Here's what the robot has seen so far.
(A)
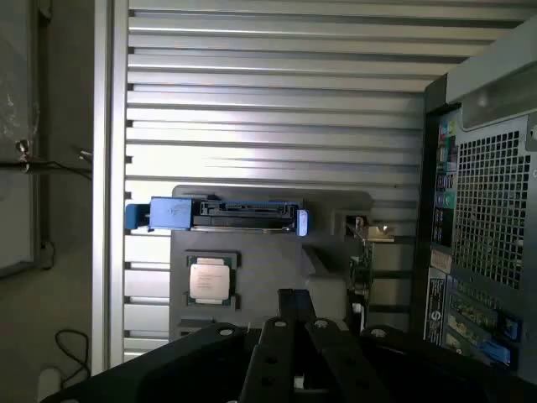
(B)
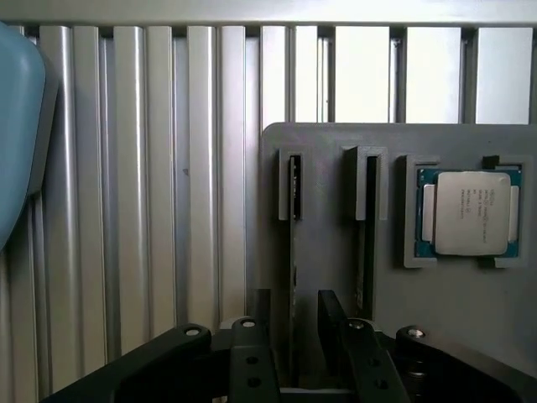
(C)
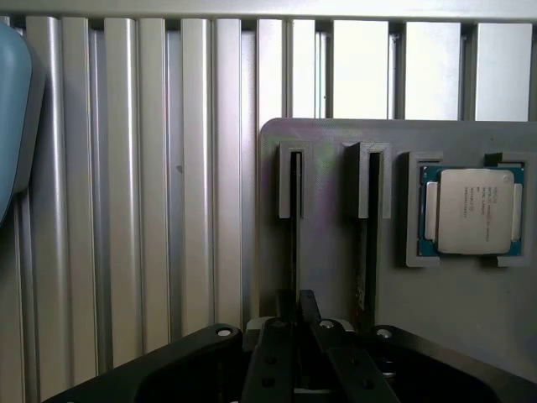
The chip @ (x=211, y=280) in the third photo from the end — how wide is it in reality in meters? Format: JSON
{"estimate_m": 0.044}
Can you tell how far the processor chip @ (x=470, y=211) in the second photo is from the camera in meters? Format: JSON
{"estimate_m": 0.165}
